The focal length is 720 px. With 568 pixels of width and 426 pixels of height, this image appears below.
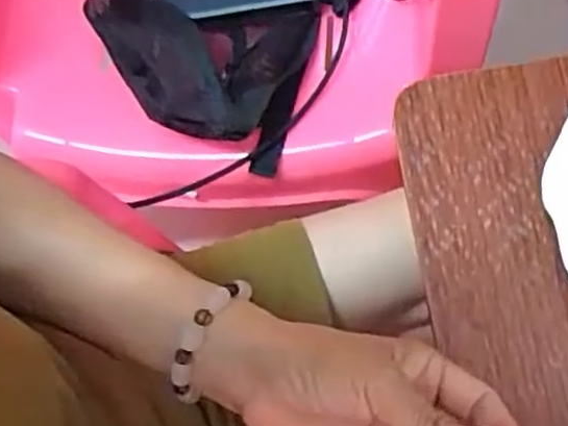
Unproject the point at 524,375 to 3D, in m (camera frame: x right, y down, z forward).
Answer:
(0.134, 0.090, 0.381)

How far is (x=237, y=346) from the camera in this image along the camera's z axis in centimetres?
34.2

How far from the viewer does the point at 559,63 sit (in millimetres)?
428

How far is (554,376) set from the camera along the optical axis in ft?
1.236

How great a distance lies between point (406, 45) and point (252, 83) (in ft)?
0.519

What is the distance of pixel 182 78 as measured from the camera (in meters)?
0.637

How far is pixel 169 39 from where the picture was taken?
659 millimetres

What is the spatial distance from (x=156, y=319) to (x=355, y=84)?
403 mm

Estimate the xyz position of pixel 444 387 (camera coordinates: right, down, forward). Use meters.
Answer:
(0.077, 0.085, 0.337)

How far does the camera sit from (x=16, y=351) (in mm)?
307

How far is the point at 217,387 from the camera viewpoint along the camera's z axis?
352 millimetres

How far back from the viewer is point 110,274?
0.375 meters

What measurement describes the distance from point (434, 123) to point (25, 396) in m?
0.262

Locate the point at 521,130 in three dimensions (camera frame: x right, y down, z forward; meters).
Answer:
(0.144, -0.050, 0.425)

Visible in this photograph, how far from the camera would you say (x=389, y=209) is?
0.530 m
